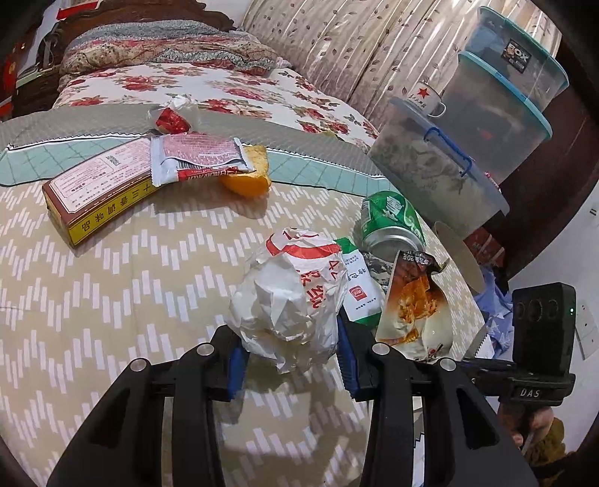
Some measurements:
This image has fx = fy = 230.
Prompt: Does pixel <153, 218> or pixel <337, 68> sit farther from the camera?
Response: The more distant is pixel <337, 68>.

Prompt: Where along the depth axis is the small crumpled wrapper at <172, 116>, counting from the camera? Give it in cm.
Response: Depth: 16.5 cm.

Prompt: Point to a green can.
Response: <391, 220>

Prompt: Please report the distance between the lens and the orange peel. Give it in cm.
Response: Looks like 17.8 cm.

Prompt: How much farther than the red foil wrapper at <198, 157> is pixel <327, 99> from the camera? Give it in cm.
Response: Approximately 95.1 cm.

